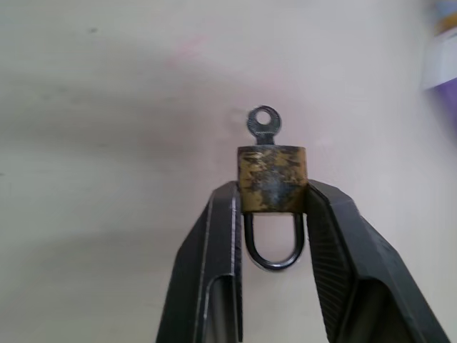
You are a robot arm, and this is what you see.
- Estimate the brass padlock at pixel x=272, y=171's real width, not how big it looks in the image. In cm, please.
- Around 2.2 centimeters, I'd say.
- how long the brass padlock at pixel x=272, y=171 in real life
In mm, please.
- Around 60 millimeters long.
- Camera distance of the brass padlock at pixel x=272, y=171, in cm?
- Roughly 9.4 centimeters from the viewpoint.
